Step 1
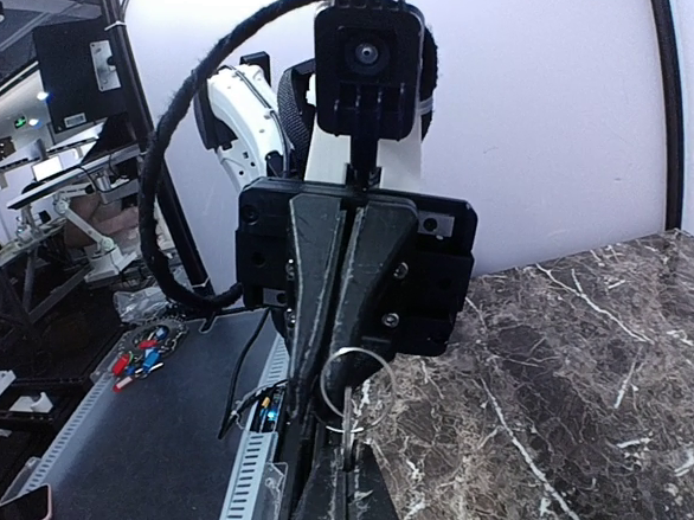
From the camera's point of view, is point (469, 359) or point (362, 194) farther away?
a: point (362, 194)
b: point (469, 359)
b
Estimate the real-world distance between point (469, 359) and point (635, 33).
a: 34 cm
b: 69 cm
b
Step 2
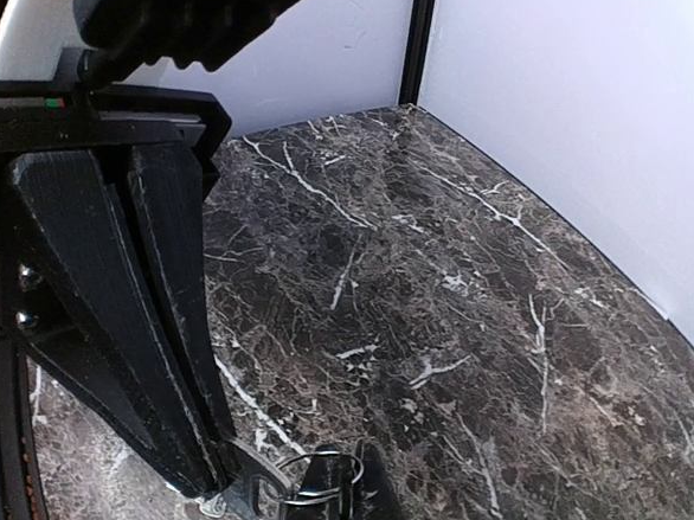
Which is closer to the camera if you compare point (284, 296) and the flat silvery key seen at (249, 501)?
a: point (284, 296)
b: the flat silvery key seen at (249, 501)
b
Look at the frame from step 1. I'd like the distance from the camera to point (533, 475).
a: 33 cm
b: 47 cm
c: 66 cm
a
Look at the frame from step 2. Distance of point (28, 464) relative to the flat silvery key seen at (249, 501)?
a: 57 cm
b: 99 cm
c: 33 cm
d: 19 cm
c
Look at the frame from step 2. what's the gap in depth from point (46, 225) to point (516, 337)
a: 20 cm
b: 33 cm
b
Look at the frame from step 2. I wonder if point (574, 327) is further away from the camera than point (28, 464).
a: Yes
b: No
a
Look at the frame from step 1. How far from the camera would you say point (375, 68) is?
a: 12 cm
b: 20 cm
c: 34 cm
a
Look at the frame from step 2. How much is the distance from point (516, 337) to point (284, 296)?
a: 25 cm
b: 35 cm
a
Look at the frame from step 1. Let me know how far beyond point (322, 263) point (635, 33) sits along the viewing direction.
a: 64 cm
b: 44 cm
b
